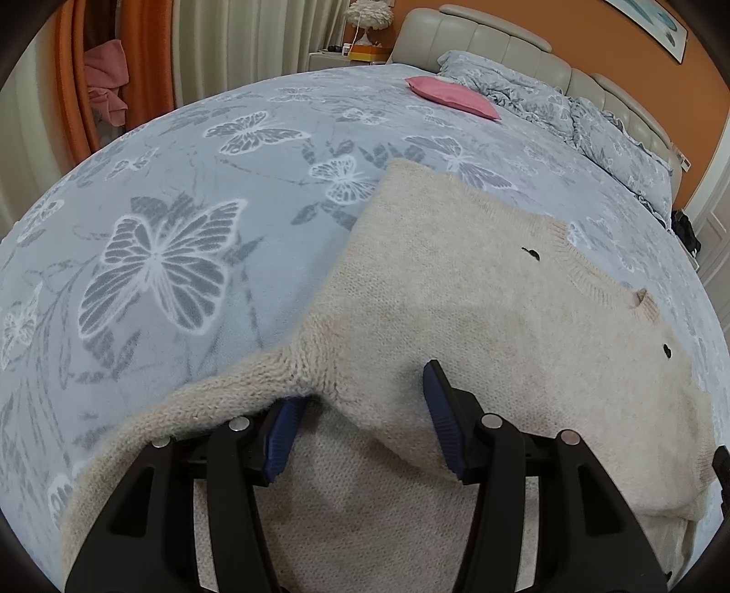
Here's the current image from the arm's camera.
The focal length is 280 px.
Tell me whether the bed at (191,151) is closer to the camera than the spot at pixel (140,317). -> no
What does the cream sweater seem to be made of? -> It seems to be made of soft knitted yarn.
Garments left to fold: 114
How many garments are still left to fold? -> 114 garments
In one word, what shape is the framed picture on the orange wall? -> Rectangular
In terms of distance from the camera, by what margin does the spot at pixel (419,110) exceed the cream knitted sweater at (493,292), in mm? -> roughly 284 mm
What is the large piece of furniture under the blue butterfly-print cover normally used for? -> It is normally used for sleeping or resting on.
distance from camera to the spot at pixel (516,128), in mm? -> roughly 588 mm
